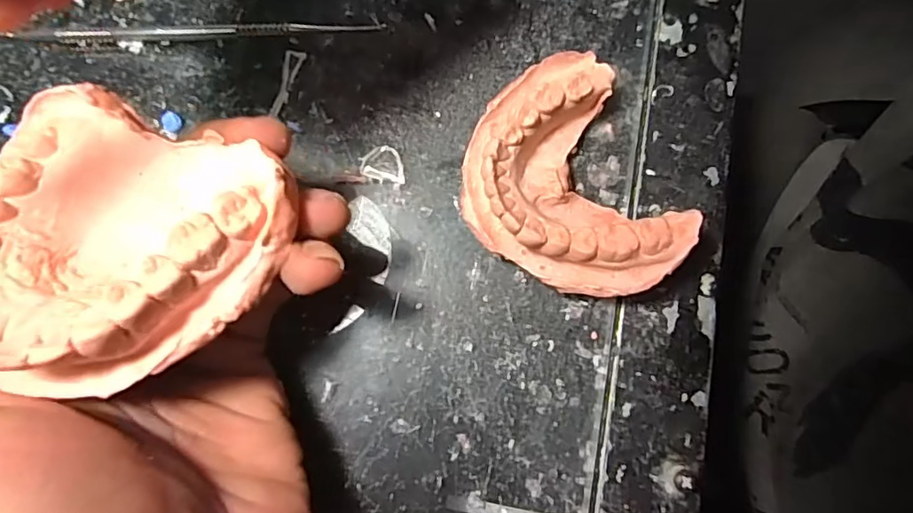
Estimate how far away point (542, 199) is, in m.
0.165
